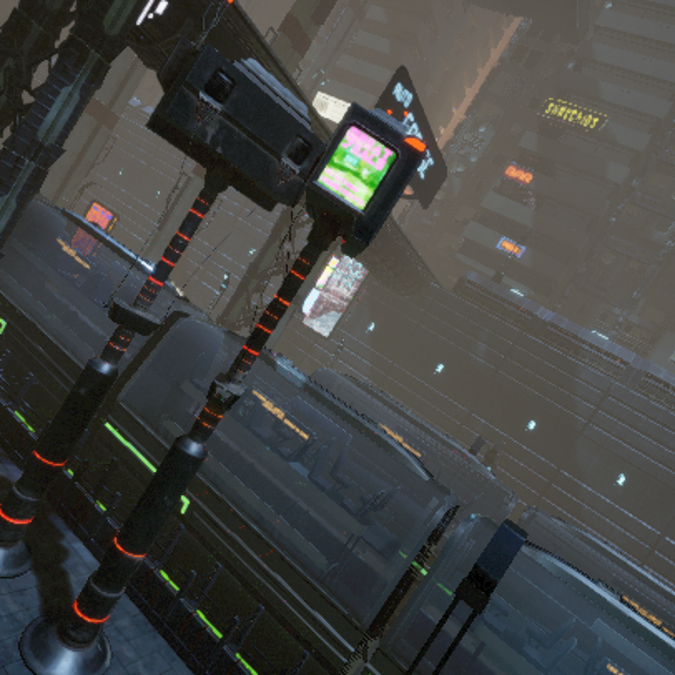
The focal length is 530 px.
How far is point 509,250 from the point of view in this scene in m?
44.1

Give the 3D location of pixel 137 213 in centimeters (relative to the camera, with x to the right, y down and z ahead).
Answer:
(-1804, -1118, 4809)

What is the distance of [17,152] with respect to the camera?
12.4 metres

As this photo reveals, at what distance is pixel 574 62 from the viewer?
48.3m

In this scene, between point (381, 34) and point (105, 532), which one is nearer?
point (105, 532)

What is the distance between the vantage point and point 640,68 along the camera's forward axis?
141ft

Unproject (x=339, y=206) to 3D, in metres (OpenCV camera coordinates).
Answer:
(0.04, -1.71, 6.95)

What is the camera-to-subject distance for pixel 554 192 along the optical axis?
143ft

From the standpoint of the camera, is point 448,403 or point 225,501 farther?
point 448,403

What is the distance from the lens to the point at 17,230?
1765cm

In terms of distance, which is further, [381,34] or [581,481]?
[381,34]

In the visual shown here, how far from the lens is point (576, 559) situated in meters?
29.9

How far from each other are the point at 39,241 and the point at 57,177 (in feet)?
62.2

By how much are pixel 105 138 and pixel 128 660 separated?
34421mm

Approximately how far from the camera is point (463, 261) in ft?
149

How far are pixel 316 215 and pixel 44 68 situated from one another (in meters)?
65.4

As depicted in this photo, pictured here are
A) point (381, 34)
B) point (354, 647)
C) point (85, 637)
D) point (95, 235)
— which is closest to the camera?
point (85, 637)

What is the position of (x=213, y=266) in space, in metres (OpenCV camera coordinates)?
(-10.12, -5.79, 43.60)

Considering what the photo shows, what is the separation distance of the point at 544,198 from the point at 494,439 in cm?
2265

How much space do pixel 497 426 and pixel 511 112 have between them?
31152 millimetres

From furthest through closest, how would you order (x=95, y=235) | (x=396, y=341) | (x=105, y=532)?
(x=396, y=341), (x=95, y=235), (x=105, y=532)

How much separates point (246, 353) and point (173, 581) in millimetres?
7902

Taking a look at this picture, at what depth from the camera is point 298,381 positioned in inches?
500
